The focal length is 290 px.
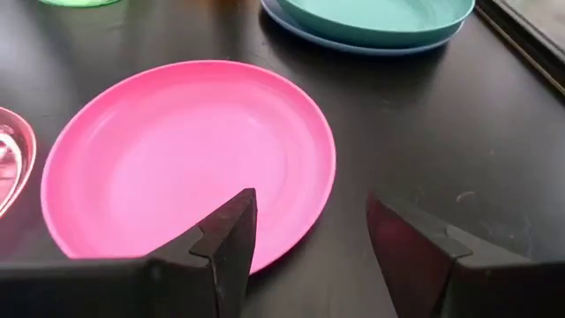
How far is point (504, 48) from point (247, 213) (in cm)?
43.5

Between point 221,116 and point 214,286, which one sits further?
point 221,116

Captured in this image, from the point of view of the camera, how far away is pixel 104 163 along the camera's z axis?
0.224 m

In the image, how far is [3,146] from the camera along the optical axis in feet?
0.762

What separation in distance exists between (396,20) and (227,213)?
401mm

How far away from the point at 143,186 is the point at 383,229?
19.0cm

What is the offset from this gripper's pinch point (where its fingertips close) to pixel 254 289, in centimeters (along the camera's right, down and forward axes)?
(-2.9, 6.2, 7.1)

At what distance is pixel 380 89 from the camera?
0.303m

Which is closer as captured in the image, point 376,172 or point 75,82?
point 376,172

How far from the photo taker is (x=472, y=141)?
0.266m

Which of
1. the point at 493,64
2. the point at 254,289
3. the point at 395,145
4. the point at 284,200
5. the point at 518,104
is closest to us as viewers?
the point at 254,289

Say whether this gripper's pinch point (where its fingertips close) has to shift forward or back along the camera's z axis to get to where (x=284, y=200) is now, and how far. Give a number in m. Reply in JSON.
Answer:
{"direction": "forward", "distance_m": 0.106}

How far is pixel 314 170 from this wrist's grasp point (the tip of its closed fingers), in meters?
0.112

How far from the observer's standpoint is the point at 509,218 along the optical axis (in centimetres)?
21.9

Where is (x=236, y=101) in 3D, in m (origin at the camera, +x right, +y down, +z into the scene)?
(-0.046, -0.056, 0.272)

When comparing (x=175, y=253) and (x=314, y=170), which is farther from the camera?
(x=314, y=170)

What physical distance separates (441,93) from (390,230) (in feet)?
0.900

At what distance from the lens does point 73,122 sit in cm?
21.4

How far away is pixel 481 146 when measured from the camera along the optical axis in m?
0.262

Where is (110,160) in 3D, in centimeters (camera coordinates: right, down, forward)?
(-13.9, 0.0, 22.8)

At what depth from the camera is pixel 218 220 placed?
3.11 inches

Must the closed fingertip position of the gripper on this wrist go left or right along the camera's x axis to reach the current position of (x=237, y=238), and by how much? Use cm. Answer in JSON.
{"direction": "left", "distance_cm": 2.3}

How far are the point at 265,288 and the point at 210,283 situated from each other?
13.3 cm

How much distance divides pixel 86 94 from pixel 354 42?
0.922 ft

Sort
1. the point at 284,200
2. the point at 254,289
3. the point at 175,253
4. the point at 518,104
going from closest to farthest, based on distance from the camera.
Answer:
the point at 175,253
the point at 254,289
the point at 284,200
the point at 518,104

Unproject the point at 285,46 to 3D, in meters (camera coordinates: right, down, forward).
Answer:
(0.001, -0.135, 0.341)

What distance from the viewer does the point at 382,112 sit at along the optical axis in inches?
11.11
